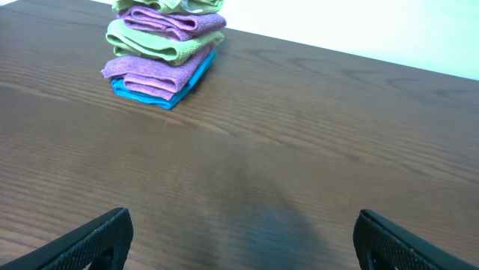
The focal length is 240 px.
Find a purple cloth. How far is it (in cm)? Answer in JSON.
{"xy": [178, 26], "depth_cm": 31.4}
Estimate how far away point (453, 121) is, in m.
0.429
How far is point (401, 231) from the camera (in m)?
0.074
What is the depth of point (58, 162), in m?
0.259
